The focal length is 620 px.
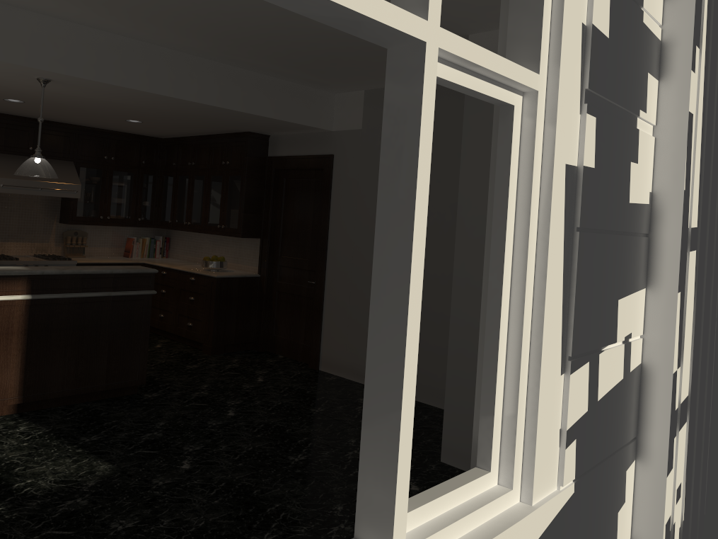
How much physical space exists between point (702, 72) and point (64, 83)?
4625 mm

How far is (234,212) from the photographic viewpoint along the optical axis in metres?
7.44

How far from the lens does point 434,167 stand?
577 cm

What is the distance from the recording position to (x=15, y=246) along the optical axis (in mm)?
7682

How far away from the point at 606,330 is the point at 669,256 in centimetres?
68

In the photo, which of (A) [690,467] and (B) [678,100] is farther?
(A) [690,467]

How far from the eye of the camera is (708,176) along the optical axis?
142 inches

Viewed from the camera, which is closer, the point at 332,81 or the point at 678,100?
the point at 678,100

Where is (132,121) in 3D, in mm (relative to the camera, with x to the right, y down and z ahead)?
(-2587, -1685, 7010)

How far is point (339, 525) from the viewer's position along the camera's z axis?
3.50m

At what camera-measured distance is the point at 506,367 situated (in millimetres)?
2494

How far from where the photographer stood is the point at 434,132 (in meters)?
5.77

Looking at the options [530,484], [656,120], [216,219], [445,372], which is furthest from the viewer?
[216,219]

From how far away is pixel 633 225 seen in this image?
310 cm

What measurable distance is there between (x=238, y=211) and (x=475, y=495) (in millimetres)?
5519

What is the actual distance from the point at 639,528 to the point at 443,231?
294cm

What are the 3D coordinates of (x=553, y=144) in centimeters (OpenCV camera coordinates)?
(76, -49, 240)

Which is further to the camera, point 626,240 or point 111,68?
point 111,68

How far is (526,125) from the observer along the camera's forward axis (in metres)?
2.41

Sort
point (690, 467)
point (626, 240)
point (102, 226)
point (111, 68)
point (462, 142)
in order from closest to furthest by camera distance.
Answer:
point (626, 240)
point (690, 467)
point (462, 142)
point (111, 68)
point (102, 226)

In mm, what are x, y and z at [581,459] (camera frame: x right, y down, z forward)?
(962, 816, 2794)

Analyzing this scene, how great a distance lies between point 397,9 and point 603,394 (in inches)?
81.7

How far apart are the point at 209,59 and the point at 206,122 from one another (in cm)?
127
